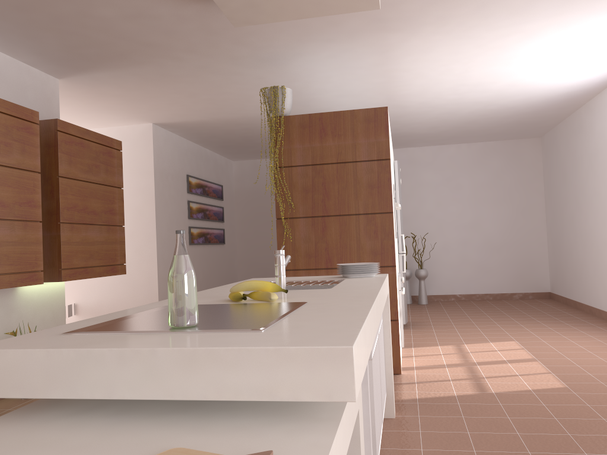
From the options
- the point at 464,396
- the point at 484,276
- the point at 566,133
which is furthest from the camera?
the point at 484,276

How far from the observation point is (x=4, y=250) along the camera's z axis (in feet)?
10.8

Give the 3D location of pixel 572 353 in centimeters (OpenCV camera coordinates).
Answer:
(220, 103, 430)

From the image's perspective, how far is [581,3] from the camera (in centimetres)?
347

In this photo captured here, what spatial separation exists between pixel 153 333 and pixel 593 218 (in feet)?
20.3

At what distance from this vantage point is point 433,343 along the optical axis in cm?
497

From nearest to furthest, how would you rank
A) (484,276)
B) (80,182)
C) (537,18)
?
(537,18)
(80,182)
(484,276)

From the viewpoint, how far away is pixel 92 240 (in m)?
4.23

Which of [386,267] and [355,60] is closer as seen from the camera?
[386,267]

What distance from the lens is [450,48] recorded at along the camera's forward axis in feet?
13.7

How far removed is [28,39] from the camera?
3.65 meters

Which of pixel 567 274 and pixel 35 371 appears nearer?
pixel 35 371

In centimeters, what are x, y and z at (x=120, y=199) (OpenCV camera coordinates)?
(-163, -24, 467)

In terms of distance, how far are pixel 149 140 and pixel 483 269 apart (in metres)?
5.38

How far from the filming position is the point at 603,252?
19.2 feet

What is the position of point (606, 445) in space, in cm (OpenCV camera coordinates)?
(140, 101, 243)

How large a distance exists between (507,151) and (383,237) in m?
5.22

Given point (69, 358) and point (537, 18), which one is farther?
point (537, 18)

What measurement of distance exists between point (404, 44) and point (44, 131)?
2.78 m

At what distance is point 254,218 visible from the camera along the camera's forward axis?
29.6ft

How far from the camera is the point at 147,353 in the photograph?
1020 mm

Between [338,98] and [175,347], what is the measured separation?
15.6 feet

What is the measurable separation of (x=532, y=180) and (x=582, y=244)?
6.27 feet
